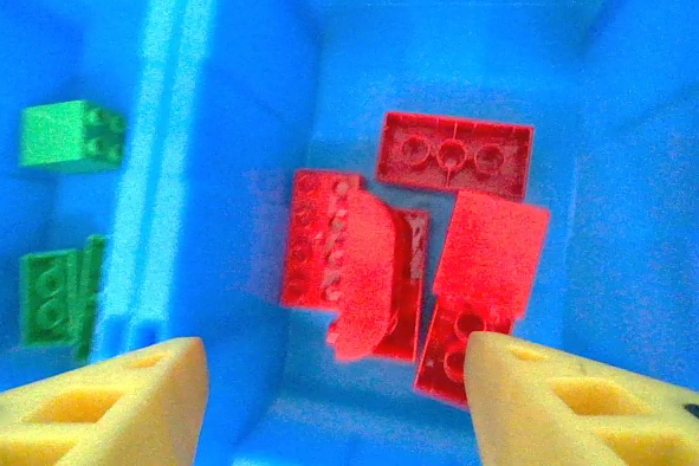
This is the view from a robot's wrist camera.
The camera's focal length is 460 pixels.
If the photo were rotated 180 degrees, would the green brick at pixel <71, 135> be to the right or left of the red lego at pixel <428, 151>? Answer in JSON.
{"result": "right"}

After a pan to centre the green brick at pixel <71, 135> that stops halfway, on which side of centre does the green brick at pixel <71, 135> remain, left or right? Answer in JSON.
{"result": "left"}

